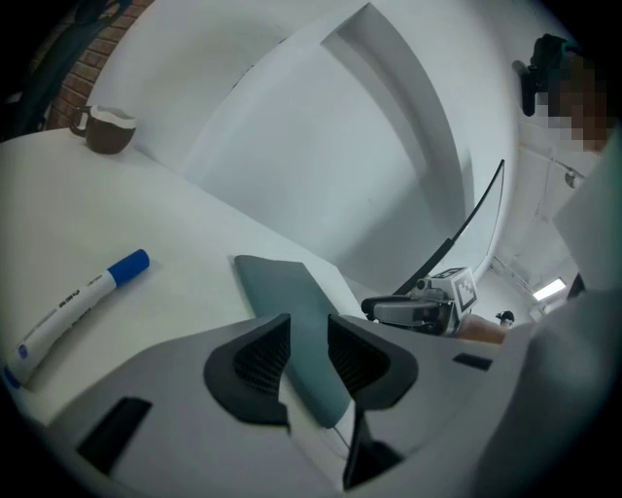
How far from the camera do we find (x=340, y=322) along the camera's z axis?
0.094 metres

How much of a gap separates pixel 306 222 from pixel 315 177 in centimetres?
18.2

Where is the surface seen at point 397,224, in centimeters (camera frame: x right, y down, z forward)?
(49.0, -12.4, 75.0)

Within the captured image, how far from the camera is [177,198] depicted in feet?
0.630

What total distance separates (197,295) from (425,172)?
3.158 ft

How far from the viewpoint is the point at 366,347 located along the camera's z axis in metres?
0.065

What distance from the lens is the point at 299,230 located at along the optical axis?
0.613 m

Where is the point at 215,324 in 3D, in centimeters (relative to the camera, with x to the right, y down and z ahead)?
(-8.9, 7.3, 11.2)

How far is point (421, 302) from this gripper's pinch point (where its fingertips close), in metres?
0.165

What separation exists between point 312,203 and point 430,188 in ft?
2.302

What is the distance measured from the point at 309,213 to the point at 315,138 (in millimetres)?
278

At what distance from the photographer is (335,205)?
1.945 feet

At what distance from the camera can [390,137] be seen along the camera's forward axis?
0.475 meters

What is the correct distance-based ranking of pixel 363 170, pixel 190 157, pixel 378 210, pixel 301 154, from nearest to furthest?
pixel 190 157 < pixel 301 154 < pixel 363 170 < pixel 378 210

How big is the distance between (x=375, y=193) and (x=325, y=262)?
0.404 meters

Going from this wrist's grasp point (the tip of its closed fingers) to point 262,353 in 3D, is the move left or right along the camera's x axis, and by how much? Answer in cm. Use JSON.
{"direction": "left", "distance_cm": 3.7}

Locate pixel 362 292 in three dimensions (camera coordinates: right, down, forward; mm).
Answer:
(392, 348, 1043)

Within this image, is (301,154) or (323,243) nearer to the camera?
(301,154)

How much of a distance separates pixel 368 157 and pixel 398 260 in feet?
2.442

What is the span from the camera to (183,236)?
15.5 cm

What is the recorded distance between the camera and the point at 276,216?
0.551 meters

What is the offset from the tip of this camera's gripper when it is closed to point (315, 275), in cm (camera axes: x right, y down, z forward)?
(0.3, 1.8, 23.9)

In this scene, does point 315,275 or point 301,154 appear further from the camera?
point 301,154

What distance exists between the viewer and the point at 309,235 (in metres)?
0.643

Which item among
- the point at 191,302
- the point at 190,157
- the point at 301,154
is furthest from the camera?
the point at 301,154

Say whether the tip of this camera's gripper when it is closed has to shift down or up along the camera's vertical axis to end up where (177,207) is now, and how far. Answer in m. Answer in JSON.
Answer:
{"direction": "up", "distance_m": 0.114}

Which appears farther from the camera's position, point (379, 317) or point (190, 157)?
point (190, 157)
